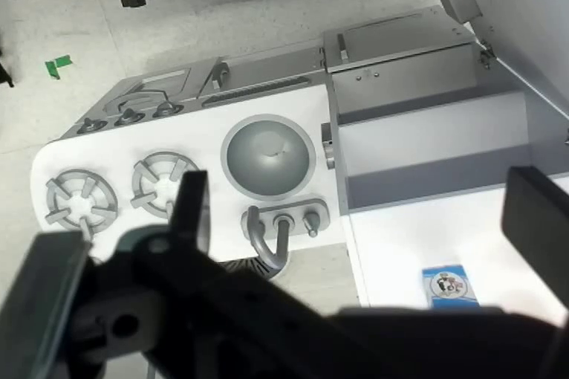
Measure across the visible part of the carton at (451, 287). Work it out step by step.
True span ≈ 4.4 cm
Edge pixels: (425, 291), (469, 285)
Span in pixels = √((469 − 425)² + (291 − 285)²) = 44 px
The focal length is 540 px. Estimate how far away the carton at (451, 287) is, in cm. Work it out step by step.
Depth = focal length × true span / span in pixels = 540 × 4.4 / 44 = 54.0 cm
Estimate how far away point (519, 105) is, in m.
0.669
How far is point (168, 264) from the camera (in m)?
0.106
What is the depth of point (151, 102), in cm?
104.8
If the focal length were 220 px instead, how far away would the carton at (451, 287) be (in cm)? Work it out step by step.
Depth = focal length × true span / span in pixels = 220 × 4.4 / 44 = 22.0 cm
